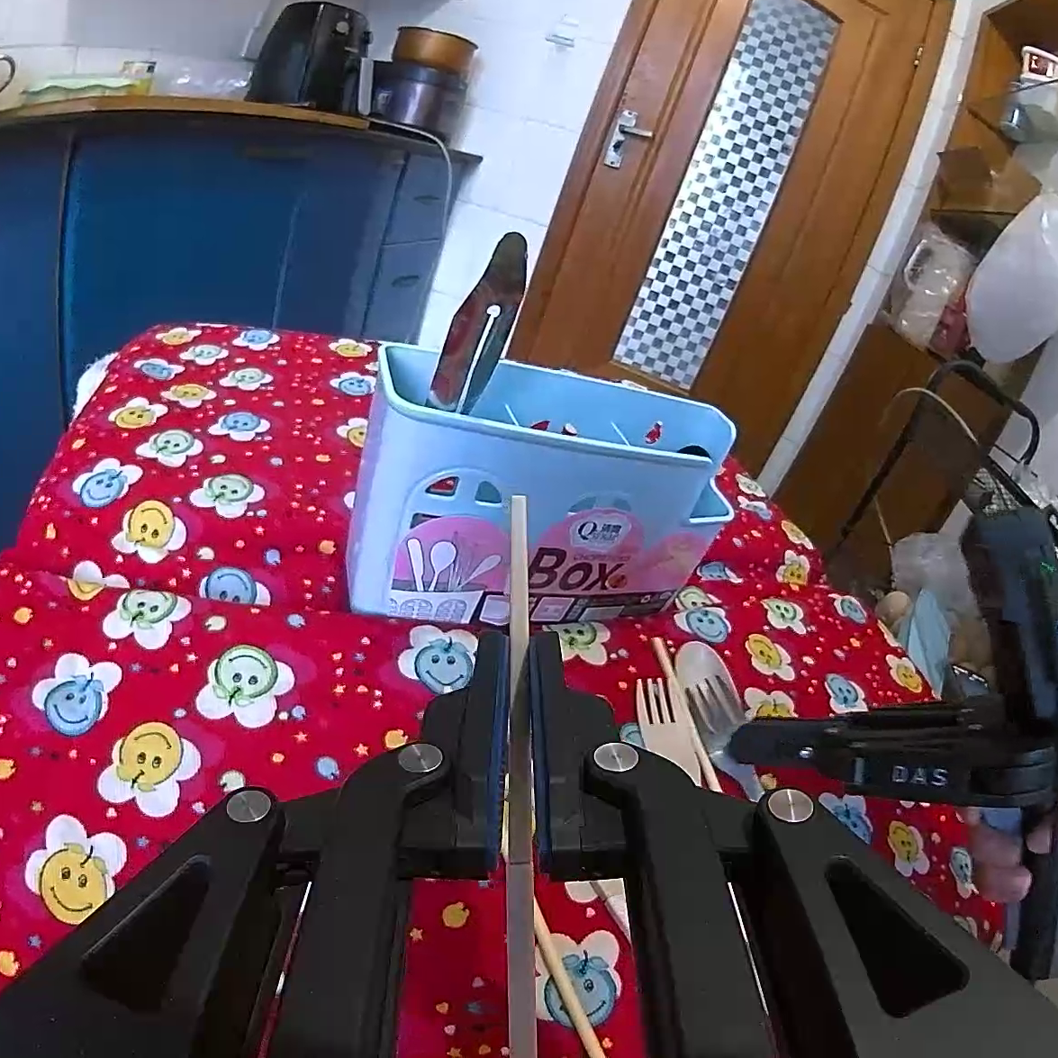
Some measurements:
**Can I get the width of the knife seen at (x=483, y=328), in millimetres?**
18 mm.

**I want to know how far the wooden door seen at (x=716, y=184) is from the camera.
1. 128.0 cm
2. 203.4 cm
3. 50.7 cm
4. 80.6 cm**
1.

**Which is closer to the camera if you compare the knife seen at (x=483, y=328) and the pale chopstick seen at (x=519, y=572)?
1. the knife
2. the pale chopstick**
2.

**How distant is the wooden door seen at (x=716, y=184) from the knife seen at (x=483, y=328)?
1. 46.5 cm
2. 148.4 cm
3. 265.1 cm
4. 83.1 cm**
2.

